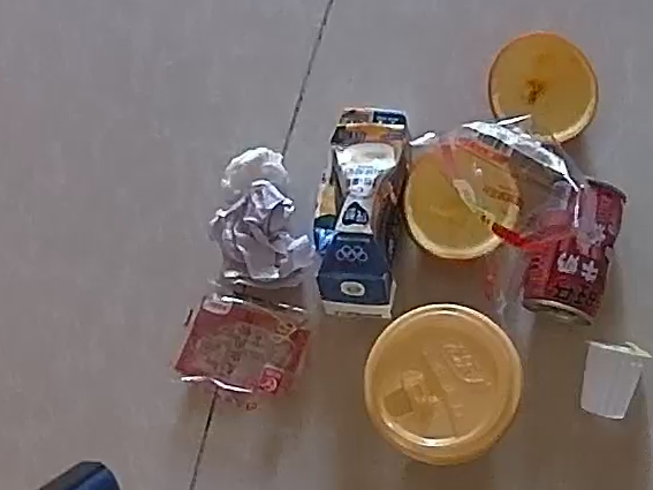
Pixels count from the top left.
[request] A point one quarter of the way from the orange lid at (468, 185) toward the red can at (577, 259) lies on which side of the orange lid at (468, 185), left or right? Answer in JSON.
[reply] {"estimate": "right"}
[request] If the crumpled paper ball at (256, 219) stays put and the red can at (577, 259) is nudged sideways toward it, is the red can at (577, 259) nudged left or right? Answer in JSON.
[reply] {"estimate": "left"}
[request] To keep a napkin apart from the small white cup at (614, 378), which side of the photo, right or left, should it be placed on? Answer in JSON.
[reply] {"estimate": "left"}
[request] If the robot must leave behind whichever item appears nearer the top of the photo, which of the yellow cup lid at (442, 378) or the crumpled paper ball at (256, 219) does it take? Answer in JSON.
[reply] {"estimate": "the yellow cup lid"}
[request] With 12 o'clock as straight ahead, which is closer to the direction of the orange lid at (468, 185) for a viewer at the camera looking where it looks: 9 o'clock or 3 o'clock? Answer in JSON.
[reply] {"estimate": "3 o'clock"}
